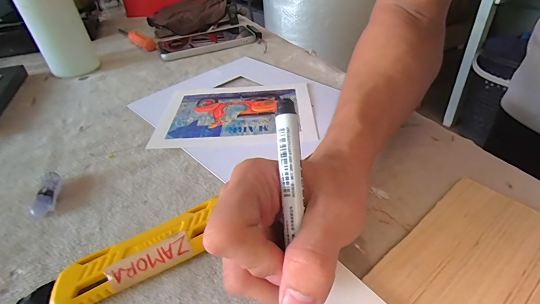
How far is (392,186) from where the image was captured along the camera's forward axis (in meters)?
0.241

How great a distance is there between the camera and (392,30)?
0.905 ft

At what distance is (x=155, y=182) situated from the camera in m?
0.262

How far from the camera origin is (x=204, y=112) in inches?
13.39

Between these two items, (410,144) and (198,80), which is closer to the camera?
(410,144)

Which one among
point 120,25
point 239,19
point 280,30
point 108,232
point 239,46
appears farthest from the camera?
point 280,30

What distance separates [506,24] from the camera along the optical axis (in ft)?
4.751

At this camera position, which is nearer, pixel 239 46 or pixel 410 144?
pixel 410 144

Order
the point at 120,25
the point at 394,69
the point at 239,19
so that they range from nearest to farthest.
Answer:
the point at 394,69 < the point at 239,19 < the point at 120,25

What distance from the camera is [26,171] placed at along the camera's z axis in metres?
0.282

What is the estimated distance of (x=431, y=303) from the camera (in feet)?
0.543

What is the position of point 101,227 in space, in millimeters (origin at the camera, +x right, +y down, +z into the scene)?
(-125, 56, 228)

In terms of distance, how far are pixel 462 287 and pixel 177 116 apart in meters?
0.290

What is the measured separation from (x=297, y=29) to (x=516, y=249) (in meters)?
1.230

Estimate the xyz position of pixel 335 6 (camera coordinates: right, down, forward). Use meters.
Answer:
(0.257, -0.564, 1.192)

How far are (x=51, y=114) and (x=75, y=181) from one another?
0.478ft

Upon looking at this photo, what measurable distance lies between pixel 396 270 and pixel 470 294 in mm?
38

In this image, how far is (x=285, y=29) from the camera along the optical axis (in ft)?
4.303

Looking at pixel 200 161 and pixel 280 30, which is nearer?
pixel 200 161

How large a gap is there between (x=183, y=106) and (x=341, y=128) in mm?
207

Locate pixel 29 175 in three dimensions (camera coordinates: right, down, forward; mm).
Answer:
(-216, 21, 275)

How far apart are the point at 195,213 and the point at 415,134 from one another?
0.211 m

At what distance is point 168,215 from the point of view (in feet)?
0.766
